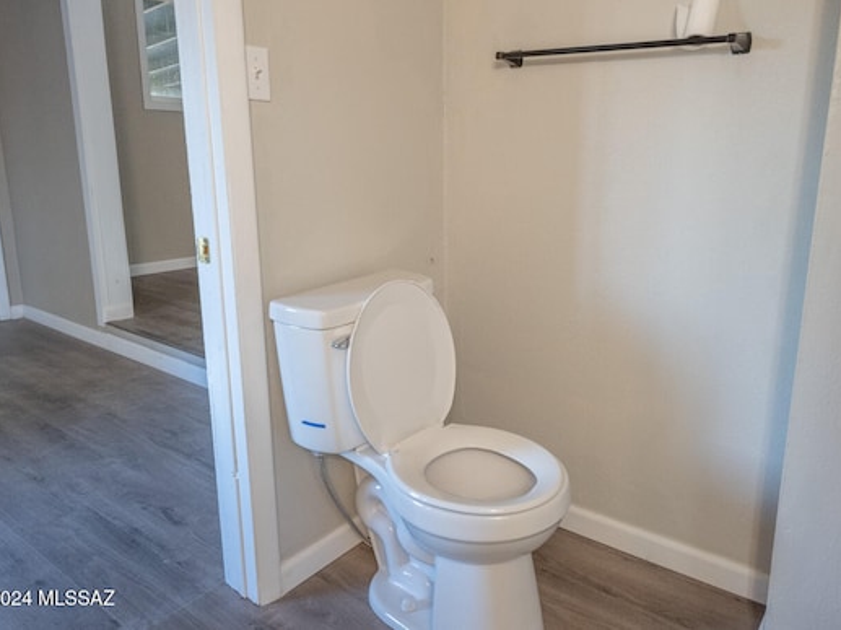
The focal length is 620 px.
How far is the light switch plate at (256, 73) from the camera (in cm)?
141.4
